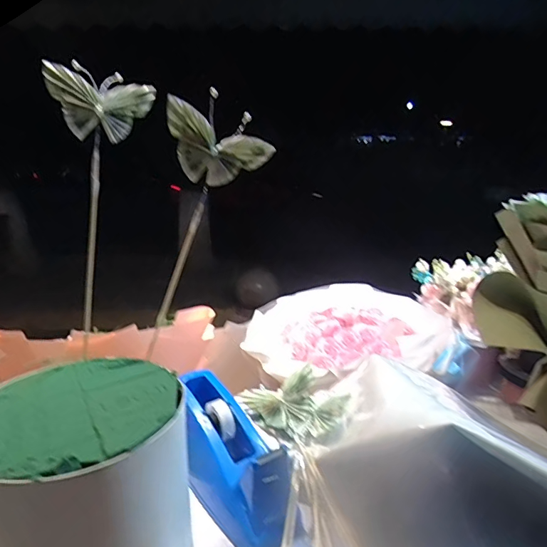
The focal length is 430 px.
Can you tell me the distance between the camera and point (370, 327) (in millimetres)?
969

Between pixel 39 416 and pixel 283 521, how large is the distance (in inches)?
9.94

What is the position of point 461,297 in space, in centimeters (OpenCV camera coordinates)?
(61.1, 7.7, 139.7)

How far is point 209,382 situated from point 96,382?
196 mm

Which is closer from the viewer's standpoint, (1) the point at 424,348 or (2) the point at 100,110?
(2) the point at 100,110

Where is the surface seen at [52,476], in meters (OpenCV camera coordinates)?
(-0.142, 0.131, 0.277)

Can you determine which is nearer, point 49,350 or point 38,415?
point 38,415

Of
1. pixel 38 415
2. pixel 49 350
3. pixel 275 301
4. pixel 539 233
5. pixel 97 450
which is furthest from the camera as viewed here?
pixel 275 301

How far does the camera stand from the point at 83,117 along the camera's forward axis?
16.65 inches

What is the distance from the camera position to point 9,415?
1.118 feet

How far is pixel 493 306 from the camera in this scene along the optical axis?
2.302 feet

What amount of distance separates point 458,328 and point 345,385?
895mm

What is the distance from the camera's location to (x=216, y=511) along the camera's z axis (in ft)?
1.554

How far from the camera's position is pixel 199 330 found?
1.038 m

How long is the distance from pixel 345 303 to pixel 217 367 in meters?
0.408

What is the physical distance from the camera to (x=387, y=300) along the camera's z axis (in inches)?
47.42

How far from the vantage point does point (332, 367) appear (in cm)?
88.4

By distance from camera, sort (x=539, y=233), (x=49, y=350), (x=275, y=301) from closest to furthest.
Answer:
(x=539, y=233) < (x=49, y=350) < (x=275, y=301)

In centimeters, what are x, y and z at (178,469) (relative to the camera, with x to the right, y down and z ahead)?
(-8.5, 17.6, 38.5)

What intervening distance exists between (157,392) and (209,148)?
234 mm

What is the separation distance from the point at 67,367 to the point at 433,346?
687mm

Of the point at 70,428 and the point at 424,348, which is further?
the point at 424,348

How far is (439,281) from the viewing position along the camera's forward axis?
4.766 ft
